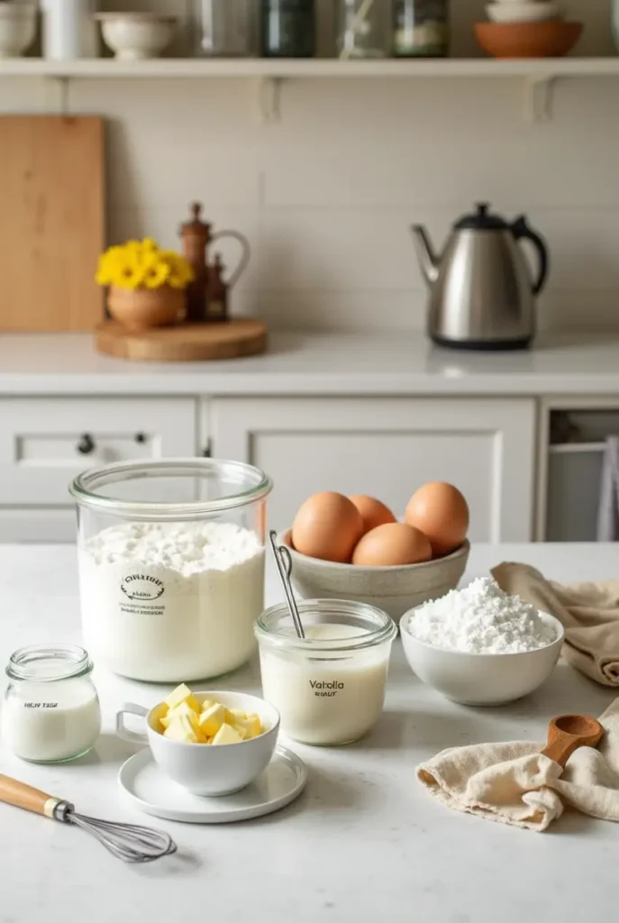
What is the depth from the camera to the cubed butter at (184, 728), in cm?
117.4
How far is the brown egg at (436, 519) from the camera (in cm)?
143.2
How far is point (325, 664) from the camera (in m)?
1.247
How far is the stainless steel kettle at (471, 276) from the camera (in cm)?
248.5
